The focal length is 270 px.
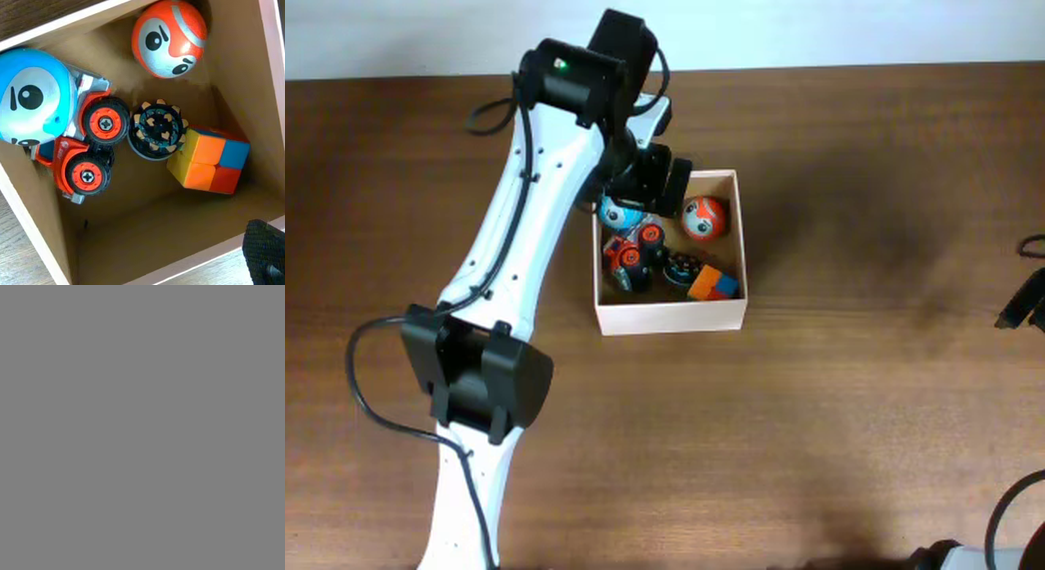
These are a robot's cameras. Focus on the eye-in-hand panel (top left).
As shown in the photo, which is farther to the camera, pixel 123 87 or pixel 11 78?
pixel 123 87

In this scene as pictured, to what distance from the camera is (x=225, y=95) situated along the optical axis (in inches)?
9.84

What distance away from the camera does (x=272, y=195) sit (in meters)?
0.24

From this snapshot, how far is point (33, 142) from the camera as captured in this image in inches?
6.13

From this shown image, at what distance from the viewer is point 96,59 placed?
0.24 meters

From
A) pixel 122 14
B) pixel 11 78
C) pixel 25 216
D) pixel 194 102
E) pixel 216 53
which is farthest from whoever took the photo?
pixel 194 102

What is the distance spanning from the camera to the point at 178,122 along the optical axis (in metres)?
0.24

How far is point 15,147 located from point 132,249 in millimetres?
130

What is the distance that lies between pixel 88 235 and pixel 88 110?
14.5 cm

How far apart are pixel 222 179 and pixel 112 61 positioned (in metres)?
0.15

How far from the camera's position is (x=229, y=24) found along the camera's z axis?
197 millimetres

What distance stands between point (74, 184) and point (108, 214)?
0.09 meters

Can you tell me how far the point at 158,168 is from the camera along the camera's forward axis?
28.1cm

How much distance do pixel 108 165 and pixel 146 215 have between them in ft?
0.29

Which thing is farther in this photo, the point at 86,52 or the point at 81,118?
the point at 86,52

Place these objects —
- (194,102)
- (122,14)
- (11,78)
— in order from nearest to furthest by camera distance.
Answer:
1. (11,78)
2. (122,14)
3. (194,102)

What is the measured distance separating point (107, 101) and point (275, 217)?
158 millimetres

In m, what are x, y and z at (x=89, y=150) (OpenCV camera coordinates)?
(-0.041, 0.006, 0.203)

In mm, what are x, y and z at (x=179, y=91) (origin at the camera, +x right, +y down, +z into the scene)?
(36, -50, 265)

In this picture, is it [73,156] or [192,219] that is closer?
[73,156]

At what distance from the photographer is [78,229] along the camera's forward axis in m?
0.28

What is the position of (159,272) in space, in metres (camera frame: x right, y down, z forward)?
(0.012, 0.097, 0.200)

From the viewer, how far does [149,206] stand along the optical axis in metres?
0.28
